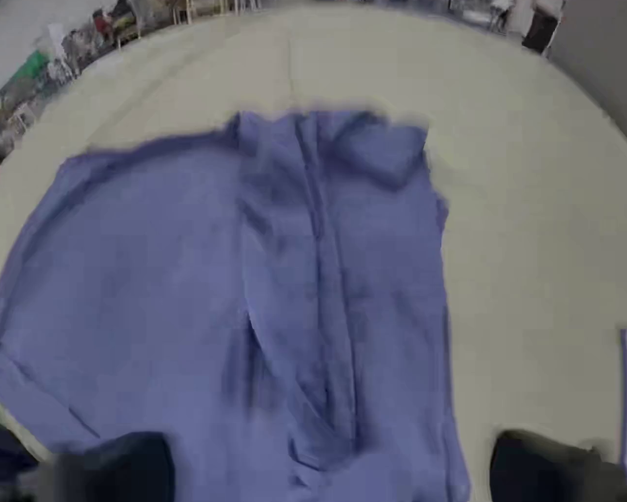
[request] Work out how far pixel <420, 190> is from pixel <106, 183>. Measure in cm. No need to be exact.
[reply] Looks like 37 cm.
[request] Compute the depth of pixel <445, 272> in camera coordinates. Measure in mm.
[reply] Approximately 195 mm.
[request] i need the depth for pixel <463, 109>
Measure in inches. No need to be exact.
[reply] Depth: 13 in.
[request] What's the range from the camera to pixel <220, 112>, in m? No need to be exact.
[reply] Close to 0.34 m.
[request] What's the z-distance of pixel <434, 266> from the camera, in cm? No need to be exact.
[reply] The camera is 20 cm from pixel <434, 266>.
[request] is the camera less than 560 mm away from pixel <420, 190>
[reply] yes
